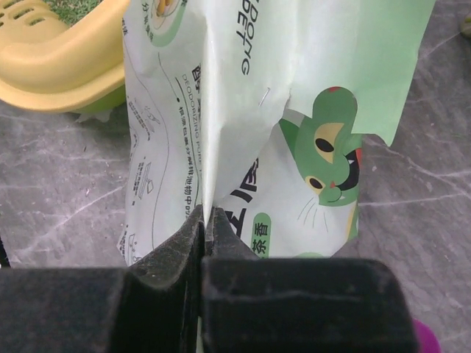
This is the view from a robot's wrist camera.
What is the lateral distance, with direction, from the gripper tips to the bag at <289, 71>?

37 mm to the right.

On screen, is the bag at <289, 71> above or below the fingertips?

Above.

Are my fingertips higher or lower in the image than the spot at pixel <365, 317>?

Higher.

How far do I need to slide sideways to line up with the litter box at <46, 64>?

115 mm to the left.

